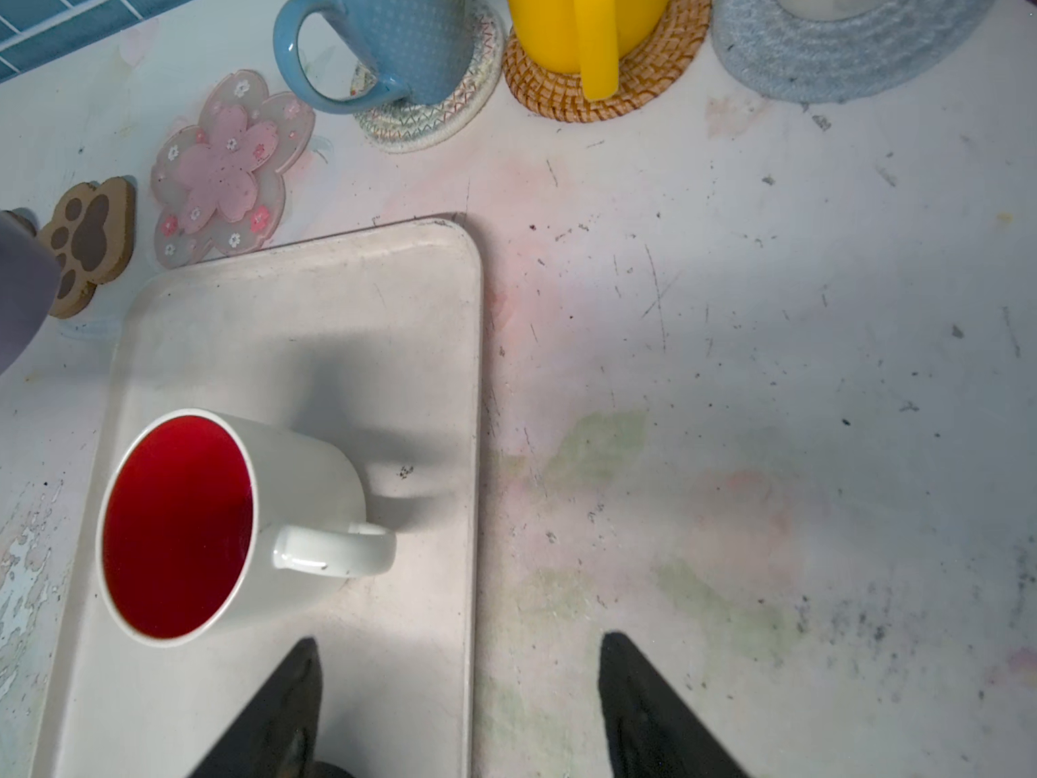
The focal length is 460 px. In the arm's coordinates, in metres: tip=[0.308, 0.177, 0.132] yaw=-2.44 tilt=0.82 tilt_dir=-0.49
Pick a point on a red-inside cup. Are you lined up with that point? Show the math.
Red-inside cup: pixel (181, 502)
Spot straight below the gripper: (551, 595)
Offset right in the image: about -0.159 m
Offset up in the image: about 0.038 m
Image right, in the arm's axes = (cos(yaw), sin(yaw)) = (cos(-2.44), sin(-2.44)) = (-0.764, -0.645)
Image up, in the arm's axes = (-sin(yaw), cos(yaw)) = (0.645, -0.764)
Move = offset right * image right + offset up * image up = -0.159 * (-0.764, -0.645) + 0.038 * (0.645, -0.764) = (0.146, 0.074) m
New position = tip + move = (0.308, 0.177) + (0.146, 0.074) = (0.454, 0.251) m
Distance to move = sqrt(0.146^2 + 0.074^2) = 0.164 m
Lined up (within 0.02 m)? 0.164 >= 0.02, so no
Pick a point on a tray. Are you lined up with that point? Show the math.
Tray: pixel (324, 336)
Spot straight below the gripper: (551, 595)
Offset right in the image: about -0.125 m
Offset up in the image: about 0.133 m
Image right, in the arm's axes = (cos(yaw), sin(yaw)) = (cos(-2.44), sin(-2.44)) = (-0.764, -0.645)
Image up, in the arm's axes = (-sin(yaw), cos(yaw)) = (0.645, -0.764)
Move = offset right * image right + offset up * image up = -0.125 * (-0.764, -0.645) + 0.133 * (0.645, -0.764) = (0.181, -0.021) m
New position = tip + move = (0.308, 0.177) + (0.181, -0.021) = (0.489, 0.156) m
Distance to move = sqrt(0.181^2 + (-0.021)^2) = 0.182 m
Lined up (within 0.02 m)? 0.182 >= 0.02, so no
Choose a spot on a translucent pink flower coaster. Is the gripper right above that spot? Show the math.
Translucent pink flower coaster: pixel (221, 164)
Spot straight below the gripper: (551, 595)
Offset right in the image: about -0.229 m
Offset up in the image: about 0.280 m
Image right, in the arm's axes = (cos(yaw), sin(yaw)) = (cos(-2.44), sin(-2.44)) = (-0.764, -0.645)
Image up, in the arm's axes = (-sin(yaw), cos(yaw)) = (0.645, -0.764)
Move = offset right * image right + offset up * image up = -0.229 * (-0.764, -0.645) + 0.280 * (0.645, -0.764) = (0.356, -0.066) m
New position = tip + move = (0.308, 0.177) + (0.356, -0.066) = (0.664, 0.111) m
Distance to move = sqrt(0.356^2 + (-0.066)^2) = 0.362 m
Lined up (within 0.02 m)? 0.362 >= 0.02, so no
